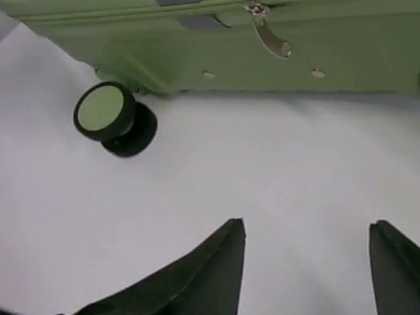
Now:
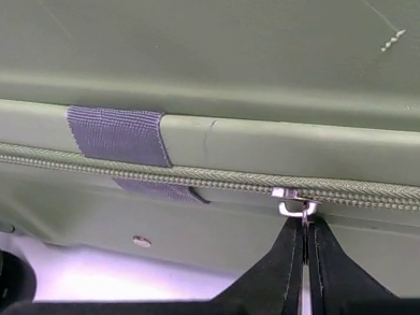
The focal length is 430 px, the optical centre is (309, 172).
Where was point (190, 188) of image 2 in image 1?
[213, 16]
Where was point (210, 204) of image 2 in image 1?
[231, 30]
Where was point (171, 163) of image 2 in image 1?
[198, 0]
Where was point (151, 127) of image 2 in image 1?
out of view
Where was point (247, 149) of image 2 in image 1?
out of view
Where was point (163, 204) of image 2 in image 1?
[209, 38]
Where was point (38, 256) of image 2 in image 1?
[155, 105]
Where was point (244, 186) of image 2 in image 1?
[235, 5]
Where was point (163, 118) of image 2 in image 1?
out of view
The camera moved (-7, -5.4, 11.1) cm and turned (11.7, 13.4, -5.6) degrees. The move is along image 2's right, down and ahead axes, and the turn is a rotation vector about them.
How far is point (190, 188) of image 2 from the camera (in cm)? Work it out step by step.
In image 1: (213, 16)
Lens distortion: small
Corrected for the turn = (213, 16) rotated by (-11.7, -13.4, 5.6) degrees = (121, 88)
Disparity in y = 88 - 188 = -100 px
Pixels from centre = 88 - 172 = -84 px
Depth = (focal length * move down - pixels from centre * move ahead) / disparity = (430 * (-5.4) - (-84) * 11.1) / (-100) = (-2322 - (-932.4)) / (-100) = -1389.6 / (-100) = 13.9 cm
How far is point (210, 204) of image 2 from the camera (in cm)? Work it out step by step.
In image 1: (231, 30)
Lens distortion: small
Corrected for the turn = (231, 30) rotated by (-11.7, -13.4, 5.6) degrees = (138, 104)
Disparity in y = 104 - 204 = -100 px
Pixels from centre = 104 - 172 = -68 px
Depth = (focal length * move down - pixels from centre * move ahead) / disparity = (430 * (-5.4) - (-68) * 11.1) / (-100) = (-2322 - (-754.8)) / (-100) = -1567.2 / (-100) = 15.7 cm
